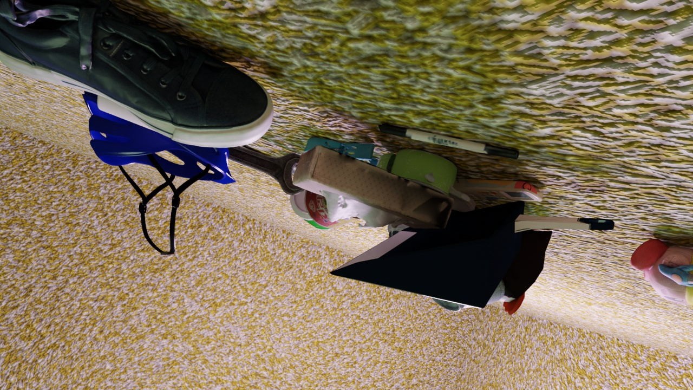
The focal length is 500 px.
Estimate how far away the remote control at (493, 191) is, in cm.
63.2
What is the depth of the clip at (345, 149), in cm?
69.7
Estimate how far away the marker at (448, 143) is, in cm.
52.6
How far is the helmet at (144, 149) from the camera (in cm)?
71.7
